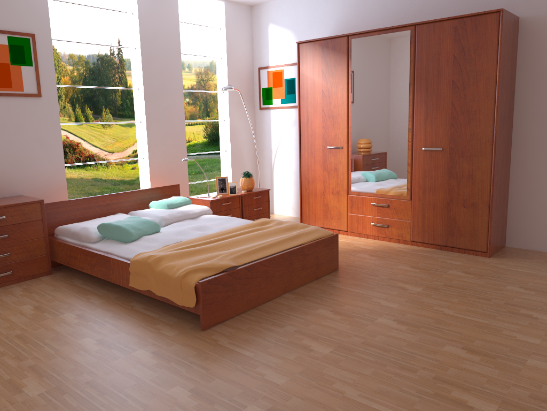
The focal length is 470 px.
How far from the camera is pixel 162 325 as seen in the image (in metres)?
2.83

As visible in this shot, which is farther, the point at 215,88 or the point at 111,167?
the point at 215,88

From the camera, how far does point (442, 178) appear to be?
4.16 m

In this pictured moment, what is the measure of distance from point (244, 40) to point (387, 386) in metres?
4.75

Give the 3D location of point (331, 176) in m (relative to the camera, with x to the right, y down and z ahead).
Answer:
(0.61, -0.30, 4.92)

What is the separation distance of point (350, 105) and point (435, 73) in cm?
88

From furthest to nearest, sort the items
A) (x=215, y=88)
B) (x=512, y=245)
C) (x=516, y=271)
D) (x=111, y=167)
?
(x=215, y=88)
(x=111, y=167)
(x=512, y=245)
(x=516, y=271)

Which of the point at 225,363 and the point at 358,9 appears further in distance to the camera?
the point at 358,9

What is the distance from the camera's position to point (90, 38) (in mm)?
6445

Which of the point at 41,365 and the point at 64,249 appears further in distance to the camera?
the point at 64,249

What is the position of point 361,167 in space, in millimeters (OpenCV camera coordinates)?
(871, -376, 4667)

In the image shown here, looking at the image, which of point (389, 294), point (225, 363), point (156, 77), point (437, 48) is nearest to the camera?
point (225, 363)

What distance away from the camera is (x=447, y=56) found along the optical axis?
3982mm

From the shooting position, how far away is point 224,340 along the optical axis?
262cm

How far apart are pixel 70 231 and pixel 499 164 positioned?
3.56 meters

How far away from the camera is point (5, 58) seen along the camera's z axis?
3.83m

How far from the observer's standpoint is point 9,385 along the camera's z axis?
7.29ft

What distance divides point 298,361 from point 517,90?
3.17m

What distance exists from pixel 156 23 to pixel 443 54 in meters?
2.84

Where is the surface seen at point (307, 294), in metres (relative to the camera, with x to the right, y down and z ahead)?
(0.23, 0.61, 3.27)

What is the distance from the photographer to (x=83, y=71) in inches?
253

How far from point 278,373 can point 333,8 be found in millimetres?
4151

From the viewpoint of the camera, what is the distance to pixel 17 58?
3897 mm
